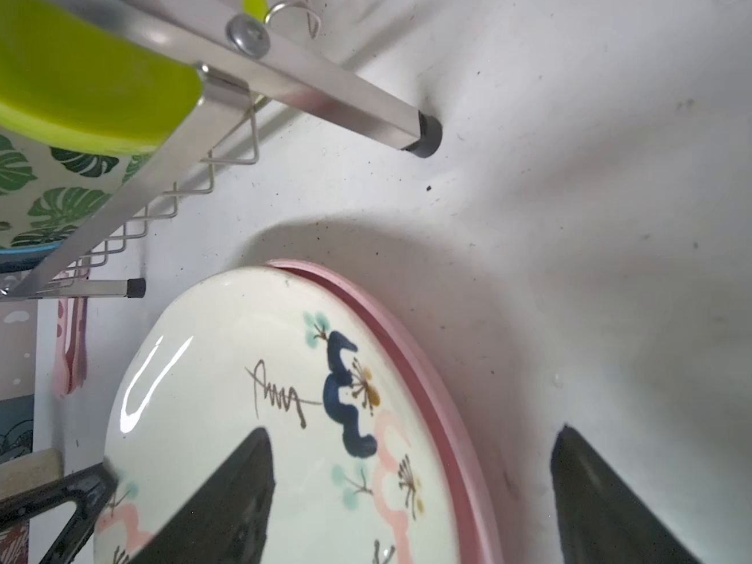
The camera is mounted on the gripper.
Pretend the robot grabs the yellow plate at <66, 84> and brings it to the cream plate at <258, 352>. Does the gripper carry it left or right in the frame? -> right
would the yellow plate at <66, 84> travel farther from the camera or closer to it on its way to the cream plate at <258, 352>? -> farther
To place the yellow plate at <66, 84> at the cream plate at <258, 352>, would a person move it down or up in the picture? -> down
